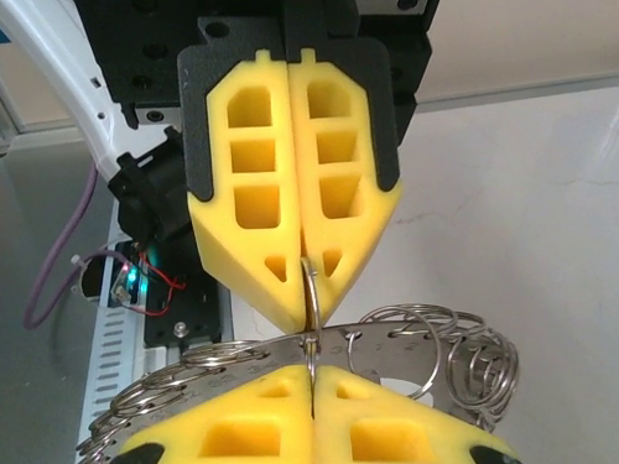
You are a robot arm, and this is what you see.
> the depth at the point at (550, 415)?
38.7 centimetres
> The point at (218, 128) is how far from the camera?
11.0 centimetres
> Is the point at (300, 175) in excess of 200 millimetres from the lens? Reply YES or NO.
NO
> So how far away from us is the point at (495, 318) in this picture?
44.9 centimetres
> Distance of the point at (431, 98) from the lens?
79.4 centimetres
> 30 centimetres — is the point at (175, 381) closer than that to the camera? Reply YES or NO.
YES
